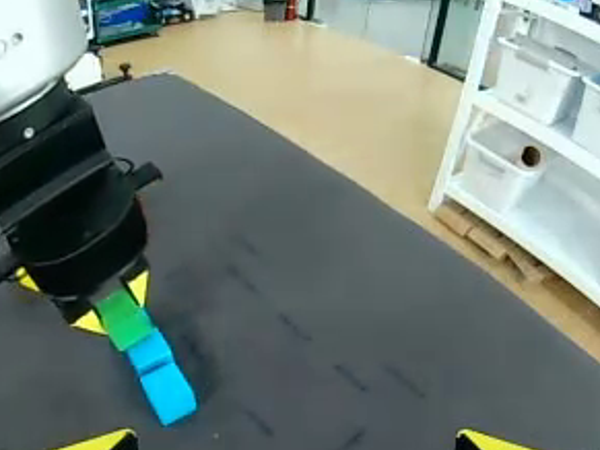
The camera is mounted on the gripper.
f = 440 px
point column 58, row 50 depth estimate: 0.157 m
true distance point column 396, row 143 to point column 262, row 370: 1.973 m
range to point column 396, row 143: 2.167 m
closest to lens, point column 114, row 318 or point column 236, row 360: point column 114, row 318
